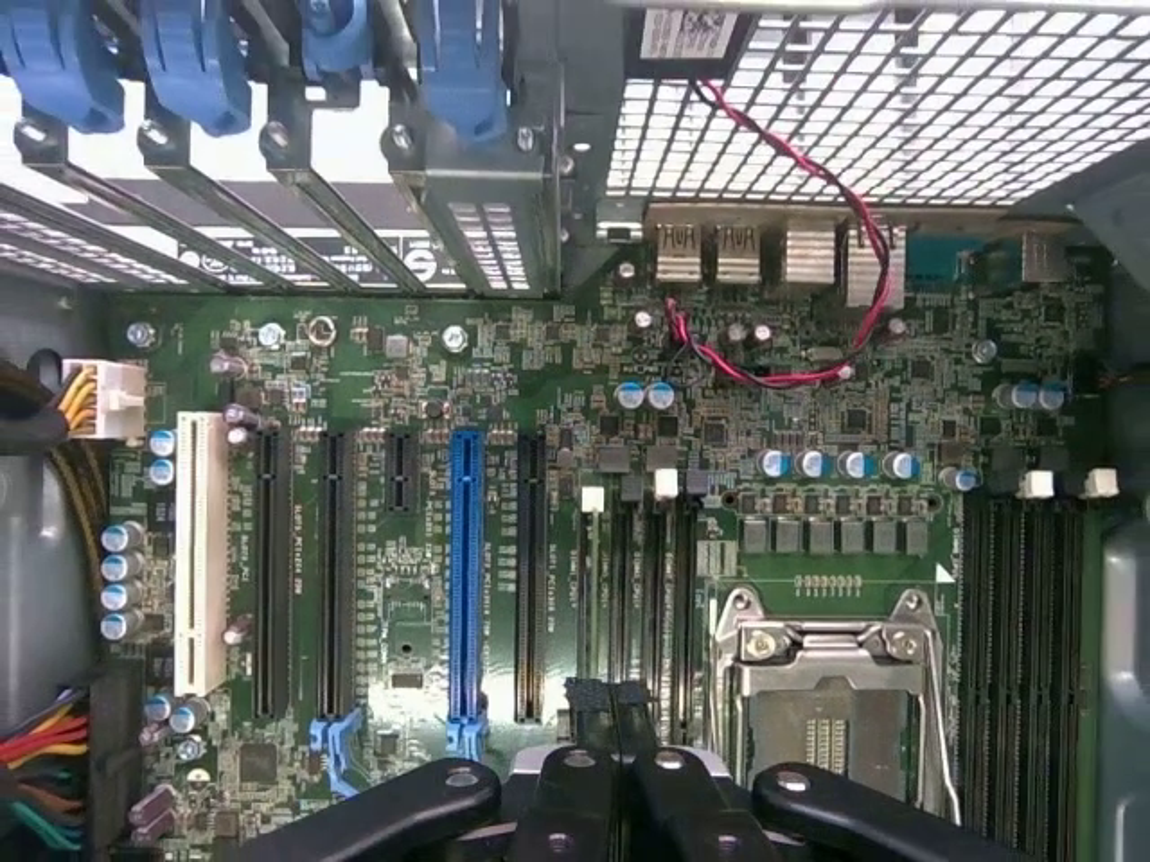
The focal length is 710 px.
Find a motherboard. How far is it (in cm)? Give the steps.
Location: (480, 503)
Edges: (121, 565), (965, 529)
Size in the image = sqrt((965 - 121)**2 + (565 - 529)**2) = 845 px
Physical size ~ 26.8 cm
Distance from the camera = focal length * physical size / size in the image = 710 * 26.8 / 845 = 22.5 cm
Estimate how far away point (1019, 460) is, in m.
0.227
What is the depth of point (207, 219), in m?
0.151
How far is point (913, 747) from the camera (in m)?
0.227
